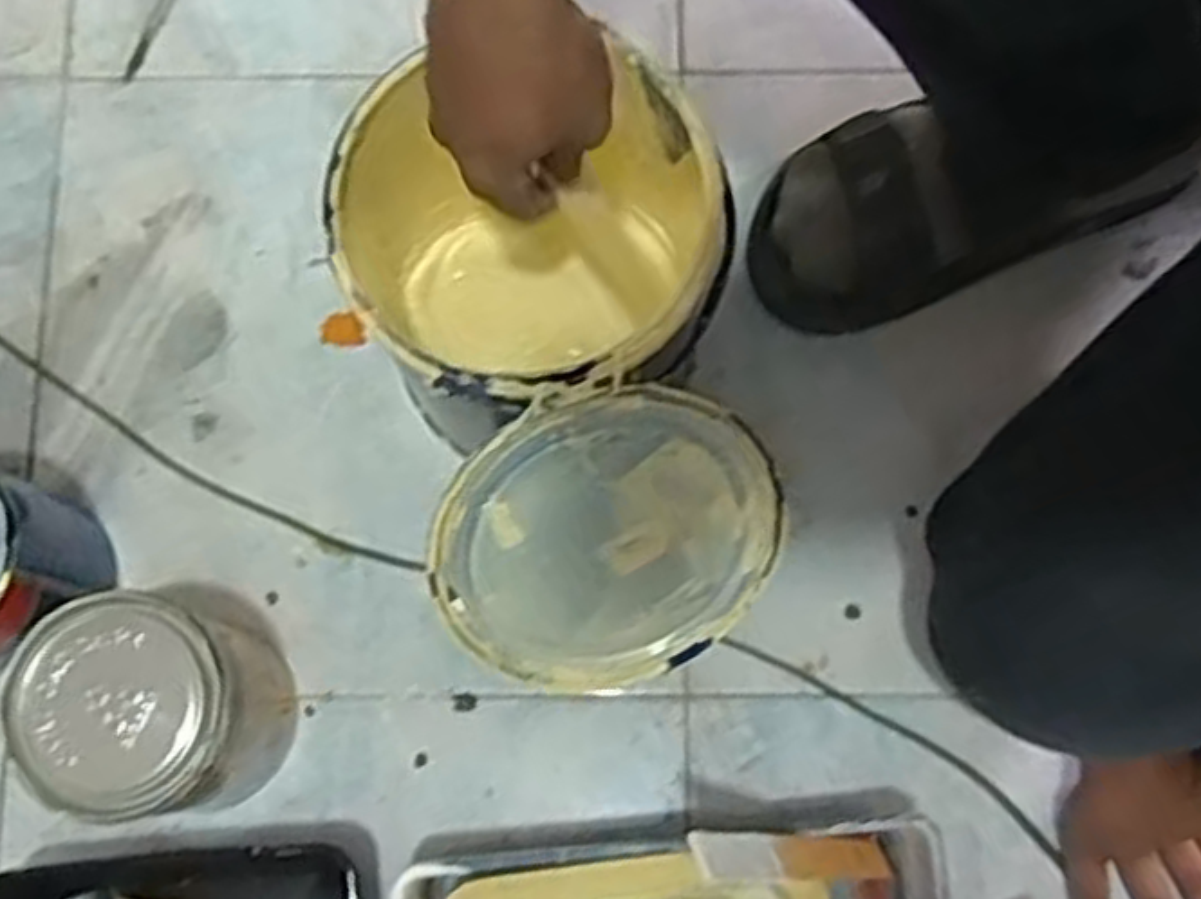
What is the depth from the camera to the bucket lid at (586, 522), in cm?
60.3
